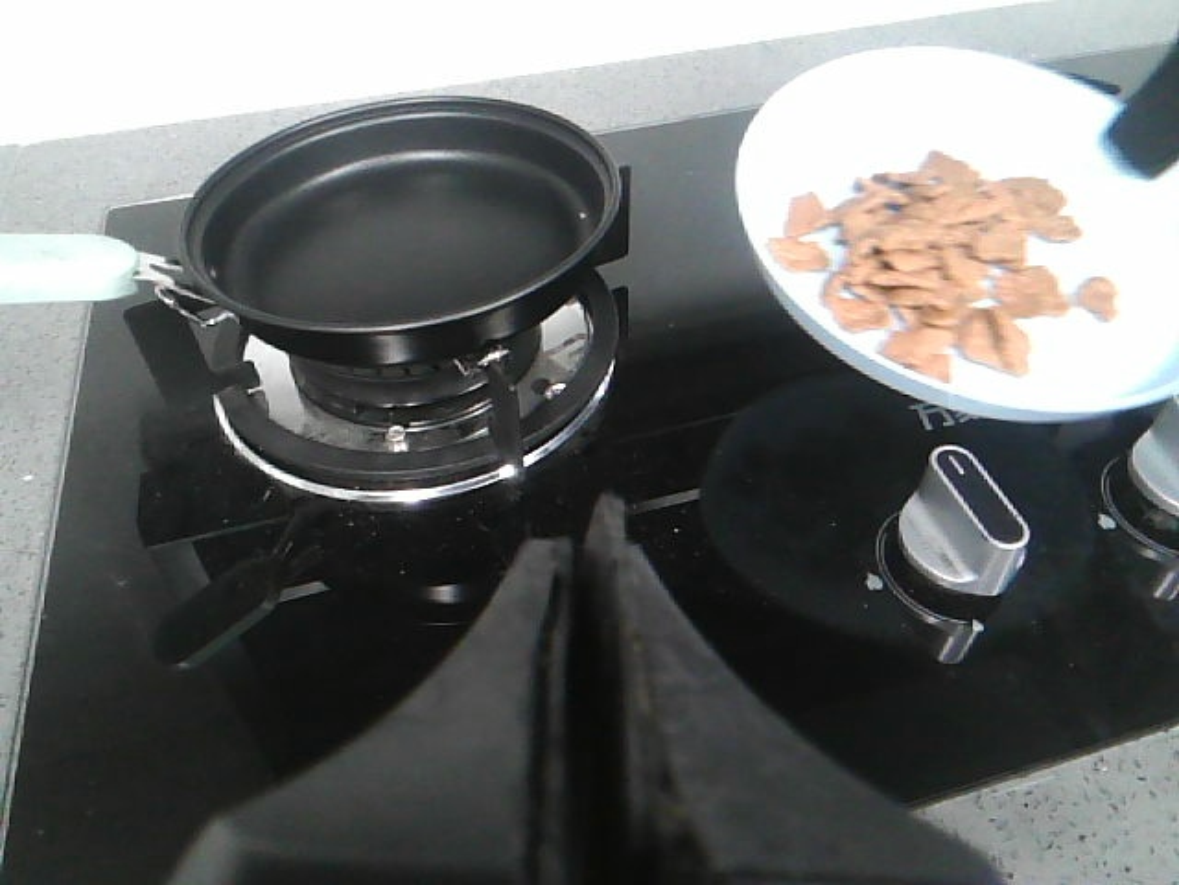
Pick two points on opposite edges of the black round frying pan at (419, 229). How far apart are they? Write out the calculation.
Real span ≈ 15.8 cm
Opposite edges: (180, 256), (619, 205)
Span in the image = √((619 − 180)² + (256 − 205)²) = 442 px
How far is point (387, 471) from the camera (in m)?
0.341
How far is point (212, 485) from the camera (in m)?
0.359
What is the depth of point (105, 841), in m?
0.263
